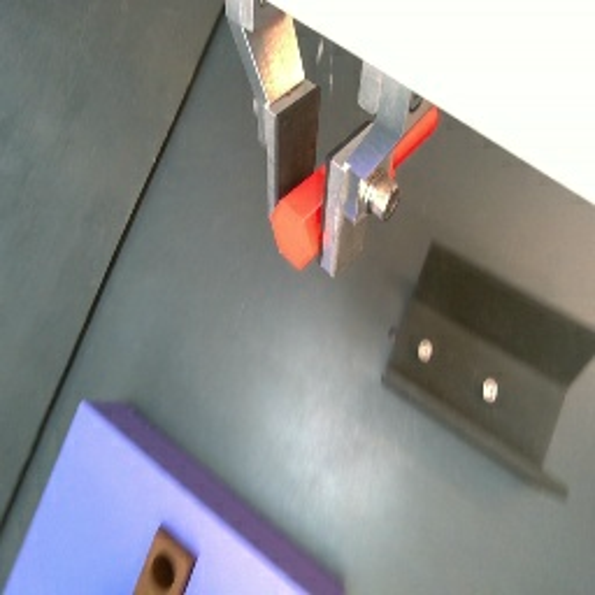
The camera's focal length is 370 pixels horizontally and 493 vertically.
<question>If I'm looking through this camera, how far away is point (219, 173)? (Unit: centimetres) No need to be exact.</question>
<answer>From where the picture was taken, point (219, 173) is about 36 centimetres away.</answer>
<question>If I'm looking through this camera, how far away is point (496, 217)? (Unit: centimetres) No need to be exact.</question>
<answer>From where the picture was taken, point (496, 217) is about 30 centimetres away.</answer>
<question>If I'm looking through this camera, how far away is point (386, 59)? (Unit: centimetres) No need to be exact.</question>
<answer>From where the picture was taken, point (386, 59) is about 8 centimetres away.</answer>
